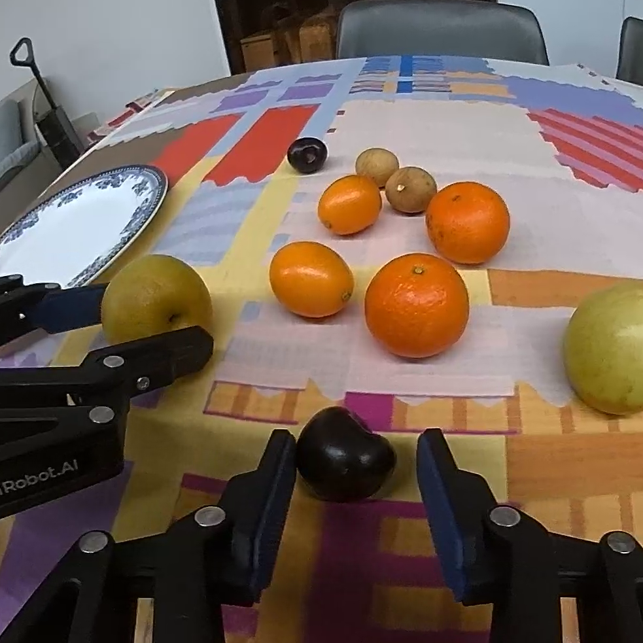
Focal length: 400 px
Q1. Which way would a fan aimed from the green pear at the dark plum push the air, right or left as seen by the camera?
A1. left

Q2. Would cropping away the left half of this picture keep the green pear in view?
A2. yes

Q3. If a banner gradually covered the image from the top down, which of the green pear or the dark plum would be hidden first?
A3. the green pear

